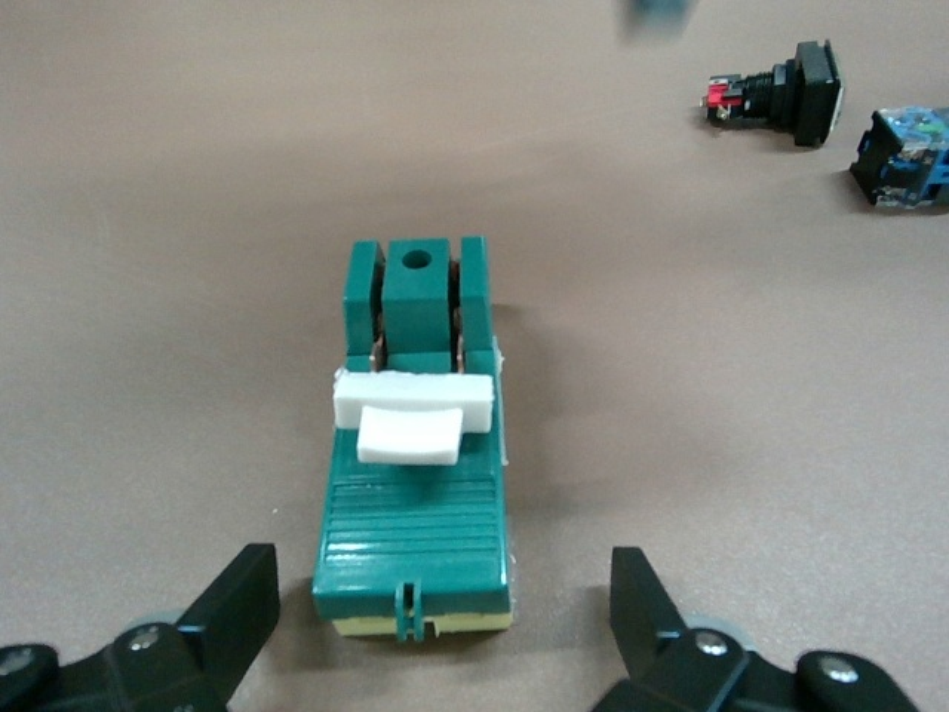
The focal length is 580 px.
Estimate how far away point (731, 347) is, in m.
0.204
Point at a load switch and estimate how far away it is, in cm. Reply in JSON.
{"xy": [418, 447], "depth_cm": 13.4}
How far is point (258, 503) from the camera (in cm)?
16.9
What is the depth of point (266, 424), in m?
0.188
